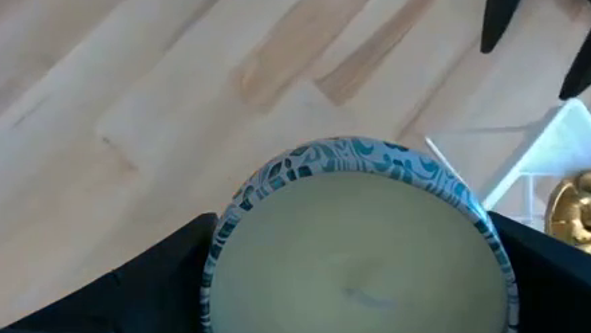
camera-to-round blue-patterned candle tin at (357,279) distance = 8.3 cm
